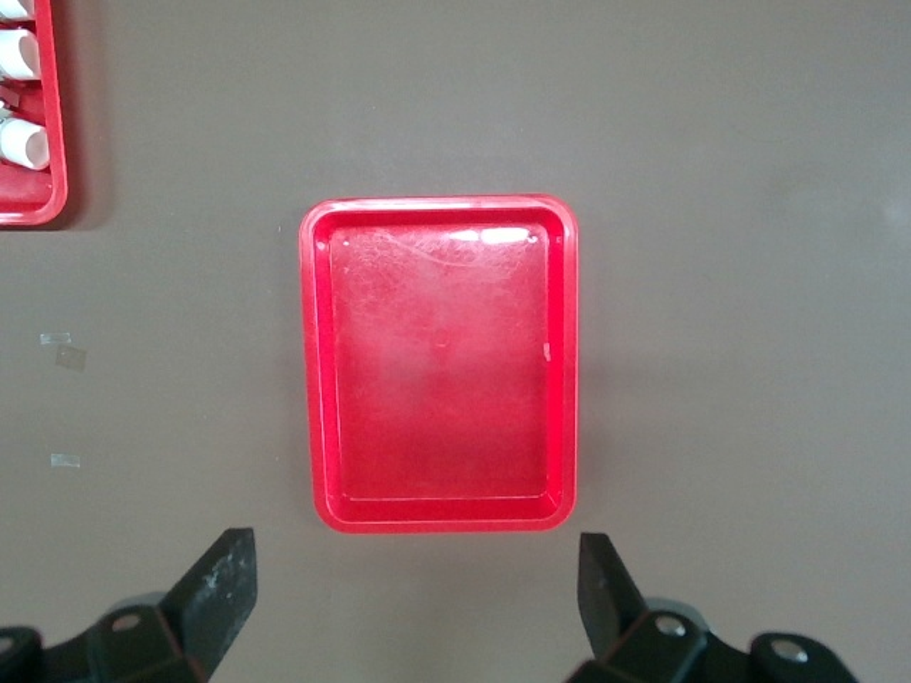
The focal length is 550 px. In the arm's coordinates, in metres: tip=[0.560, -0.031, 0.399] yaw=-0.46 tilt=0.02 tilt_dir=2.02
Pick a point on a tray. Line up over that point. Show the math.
Tray: at (441, 363)
Spot straight below the gripper: (452, 361)
Offset right in the image ≈ -0.010 m
Offset up in the image ≈ -0.002 m
Image right, in the arm's axes = (cos(yaw), sin(yaw)) = (cos(-0.46), sin(-0.46)) = (0.896, -0.444)
Image up, in the arm's axes = (-sin(yaw), cos(yaw)) = (0.444, 0.896)
Move = offset right × image right + offset up × image up = -0.010 × (0.896, -0.444) + (-0.002) × (0.444, 0.896) = (-0.010, 0.003) m
Target = tip + move = (0.560, -0.031) + (-0.010, 0.003) = (0.550, -0.028) m
Distance to move = √((-0.010)² + 0.003²) = 0.010 m
Lined up before the move (within 0.02 m)? 0.010 < 0.02, so yes
